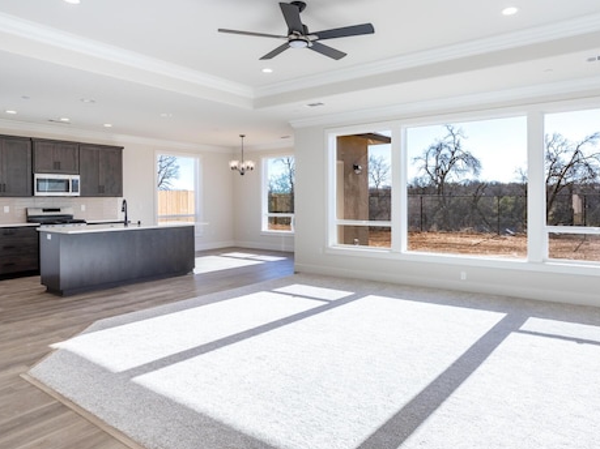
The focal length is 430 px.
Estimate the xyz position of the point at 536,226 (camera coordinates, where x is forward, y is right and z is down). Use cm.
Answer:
(510, 297, 3)

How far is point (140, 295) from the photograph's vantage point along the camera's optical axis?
5.90 m

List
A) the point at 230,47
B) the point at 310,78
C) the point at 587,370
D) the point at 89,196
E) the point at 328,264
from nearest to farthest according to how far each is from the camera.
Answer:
the point at 587,370 → the point at 230,47 → the point at 310,78 → the point at 328,264 → the point at 89,196

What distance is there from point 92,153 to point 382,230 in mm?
5731

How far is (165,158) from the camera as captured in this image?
33.2ft

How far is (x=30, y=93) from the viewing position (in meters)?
5.63

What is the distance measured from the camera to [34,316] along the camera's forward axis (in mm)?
4991

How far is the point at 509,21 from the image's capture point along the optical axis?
3.65 meters

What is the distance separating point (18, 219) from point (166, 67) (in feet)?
15.2

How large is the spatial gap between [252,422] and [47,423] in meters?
1.18

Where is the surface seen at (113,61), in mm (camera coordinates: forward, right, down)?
(4787, -2005, -1770)

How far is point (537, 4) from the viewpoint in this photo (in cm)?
330

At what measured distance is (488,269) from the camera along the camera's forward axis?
5472 millimetres

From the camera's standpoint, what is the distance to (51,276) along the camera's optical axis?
6.12m

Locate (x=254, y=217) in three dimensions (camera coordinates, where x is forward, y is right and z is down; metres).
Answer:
(10.85, -1.11, -0.19)

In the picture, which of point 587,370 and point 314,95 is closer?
point 587,370

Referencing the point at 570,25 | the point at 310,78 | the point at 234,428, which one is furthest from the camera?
the point at 310,78

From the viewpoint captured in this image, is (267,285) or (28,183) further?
(28,183)

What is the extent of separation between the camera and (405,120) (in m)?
6.19

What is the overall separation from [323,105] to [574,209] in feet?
11.7

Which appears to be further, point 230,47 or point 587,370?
point 230,47

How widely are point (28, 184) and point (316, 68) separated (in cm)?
553

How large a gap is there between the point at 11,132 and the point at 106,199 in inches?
76.9
